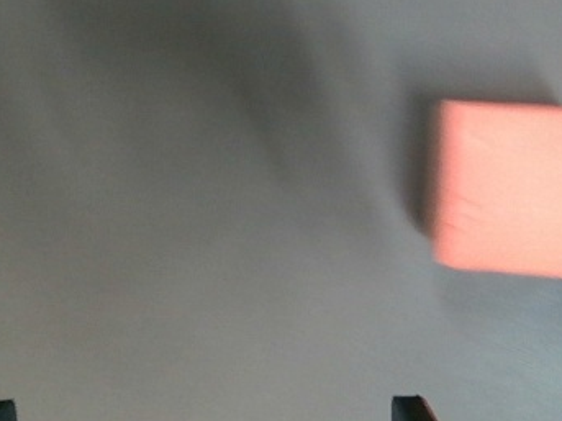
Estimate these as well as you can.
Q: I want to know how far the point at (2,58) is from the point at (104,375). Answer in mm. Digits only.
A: 177
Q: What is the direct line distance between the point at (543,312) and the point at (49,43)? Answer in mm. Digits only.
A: 276
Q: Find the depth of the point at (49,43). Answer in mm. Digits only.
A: 320
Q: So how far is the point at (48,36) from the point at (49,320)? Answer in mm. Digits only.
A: 150
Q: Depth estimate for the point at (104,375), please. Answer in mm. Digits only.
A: 336
